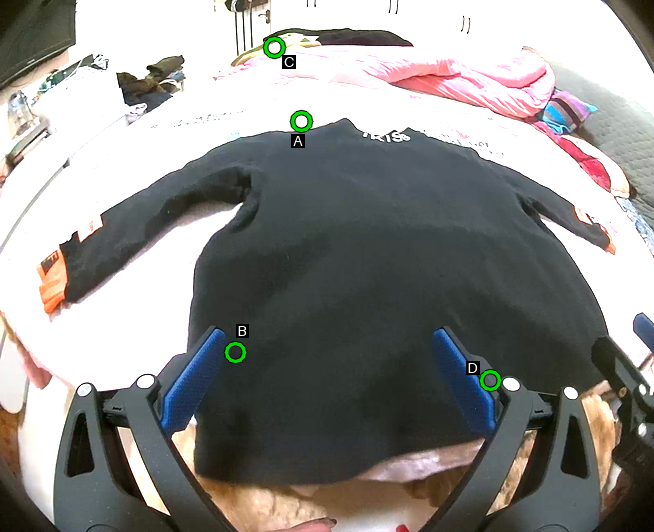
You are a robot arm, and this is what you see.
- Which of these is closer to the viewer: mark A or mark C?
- Mark A
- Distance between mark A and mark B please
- About 41.9cm
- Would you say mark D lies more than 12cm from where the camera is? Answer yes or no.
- No
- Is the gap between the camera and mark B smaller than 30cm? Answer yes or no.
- Yes
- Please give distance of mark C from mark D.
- About 139.4cm
